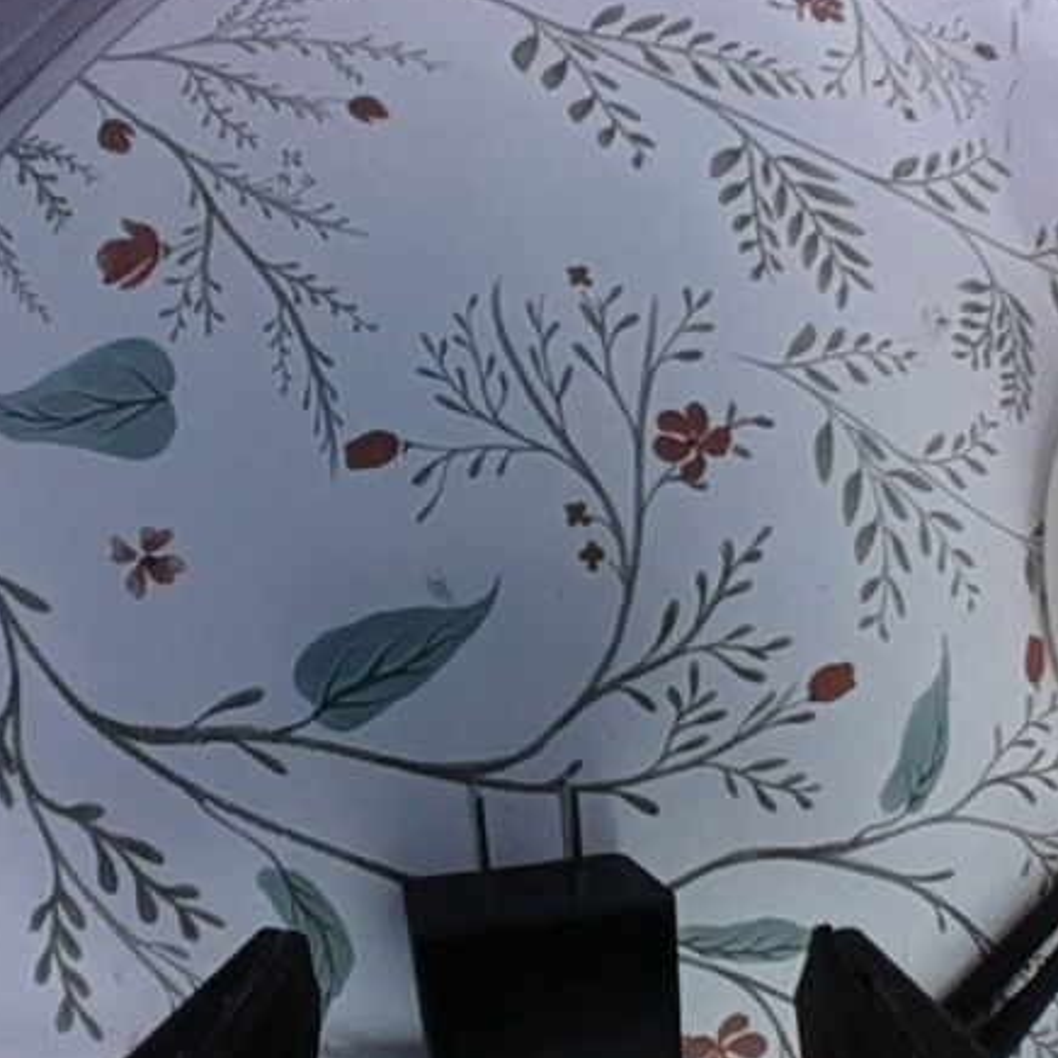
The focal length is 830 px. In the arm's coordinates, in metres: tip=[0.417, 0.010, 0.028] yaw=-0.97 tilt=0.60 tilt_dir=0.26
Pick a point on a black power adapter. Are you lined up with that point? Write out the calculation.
Black power adapter: at (544, 964)
Spot straight below the gripper: (554, 965)
Offset right in the picture ≈ -0.001 m
Offset up in the picture ≈ 0.001 m
Picture right, in the arm's axes = (cos(yaw), sin(yaw)) = (cos(-0.97), sin(-0.97)) = (0.565, -0.825)
Picture up, in the arm's axes = (-sin(yaw), cos(yaw)) = (0.825, 0.565)
Move = offset right · picture right + offset up · picture up = -0.001 · (0.565, -0.825) + 0.001 · (0.825, 0.565) = (0.000, 0.001) m
Target = tip + move = (0.417, 0.010) + (0.000, 0.001) = (0.417, 0.011) m
Distance to move = √(0.000² + 0.001²) = 0.001 m
Lined up (within 0.02 m)? 0.001 < 0.02, so yes
